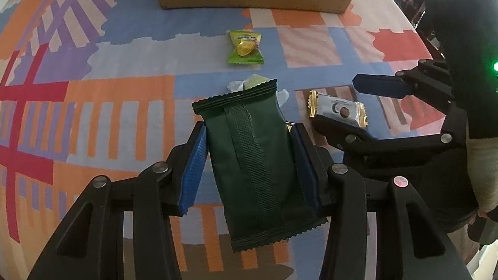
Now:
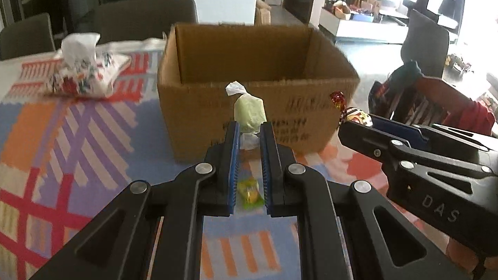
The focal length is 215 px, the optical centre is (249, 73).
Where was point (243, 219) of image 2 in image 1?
[232, 73]
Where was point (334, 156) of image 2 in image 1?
[357, 24]
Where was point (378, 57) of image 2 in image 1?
out of view
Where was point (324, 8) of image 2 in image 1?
out of view
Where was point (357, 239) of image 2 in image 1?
on the gripper
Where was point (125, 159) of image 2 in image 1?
[105, 14]
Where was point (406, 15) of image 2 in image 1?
out of view
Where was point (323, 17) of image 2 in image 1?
out of view
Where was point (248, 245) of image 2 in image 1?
hidden
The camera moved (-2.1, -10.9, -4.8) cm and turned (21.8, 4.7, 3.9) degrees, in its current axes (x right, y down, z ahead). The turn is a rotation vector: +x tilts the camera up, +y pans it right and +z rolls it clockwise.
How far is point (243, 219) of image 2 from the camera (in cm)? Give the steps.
Match in image 1: (232, 73)
Lens distortion: too large to triangulate
Depth by eye ~ 22.4 cm
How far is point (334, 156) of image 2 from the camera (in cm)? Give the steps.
Match in image 1: (357, 24)
Lens distortion: too large to triangulate
Depth by eye ~ 31.4 cm
